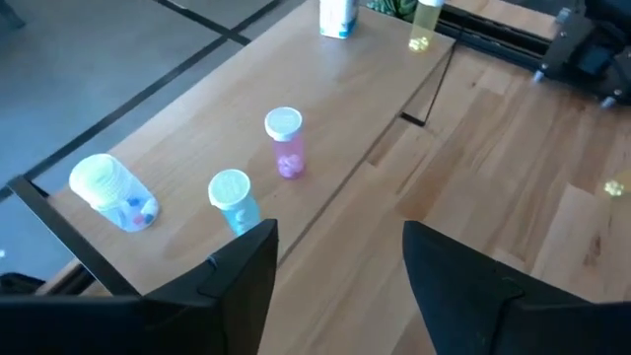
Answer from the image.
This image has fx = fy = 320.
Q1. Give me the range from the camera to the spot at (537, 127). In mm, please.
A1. 485

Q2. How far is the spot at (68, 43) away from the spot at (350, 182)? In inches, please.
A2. 93.8

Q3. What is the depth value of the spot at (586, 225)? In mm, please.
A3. 398

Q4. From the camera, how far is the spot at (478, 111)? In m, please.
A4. 0.505

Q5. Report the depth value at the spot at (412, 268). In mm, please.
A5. 98

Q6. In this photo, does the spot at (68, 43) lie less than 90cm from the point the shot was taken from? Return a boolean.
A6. False

